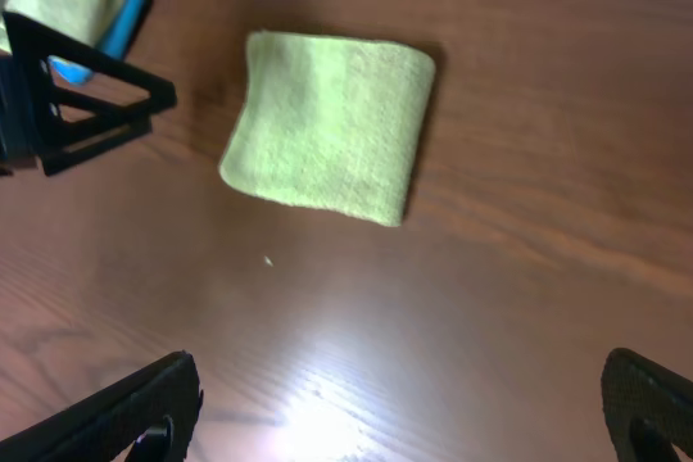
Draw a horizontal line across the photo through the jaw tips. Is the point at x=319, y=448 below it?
yes
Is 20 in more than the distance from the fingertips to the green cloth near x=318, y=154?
yes
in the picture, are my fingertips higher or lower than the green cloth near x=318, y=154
lower
